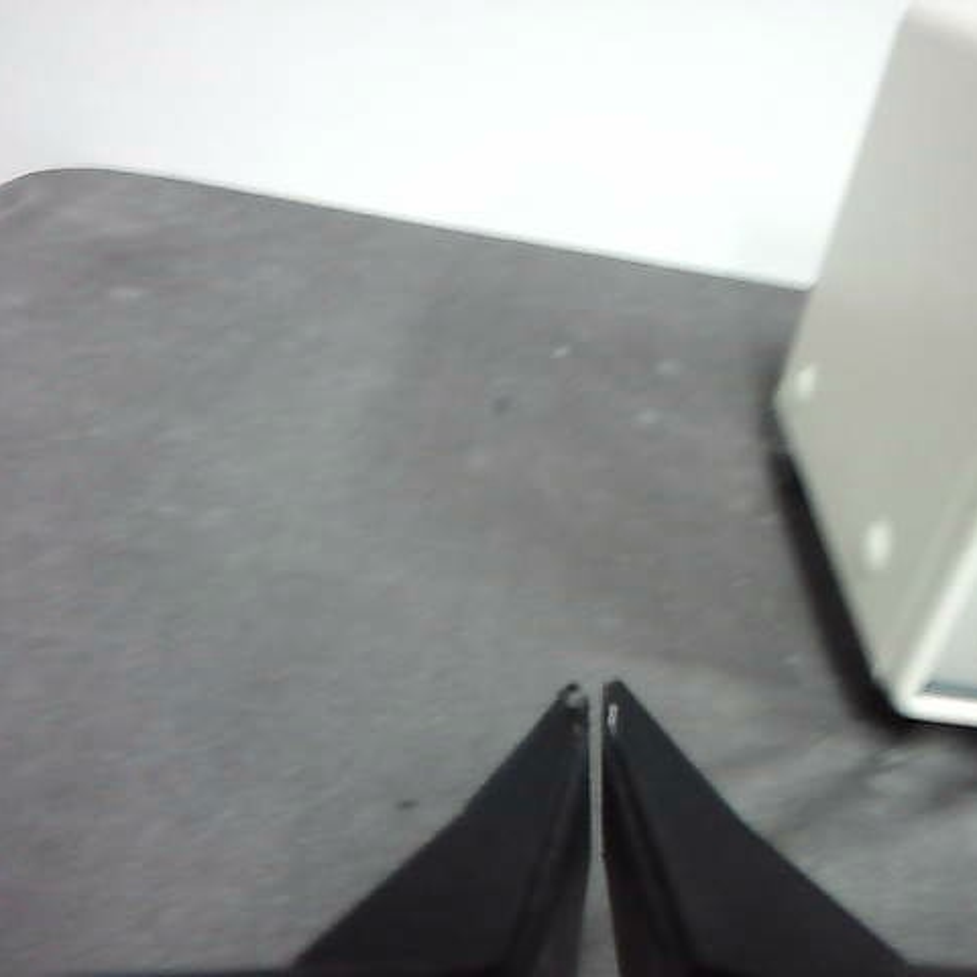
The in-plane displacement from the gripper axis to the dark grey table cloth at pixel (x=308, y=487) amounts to 12 centimetres left and 6 centimetres down.
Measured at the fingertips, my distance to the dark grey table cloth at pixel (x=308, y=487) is 27 centimetres.
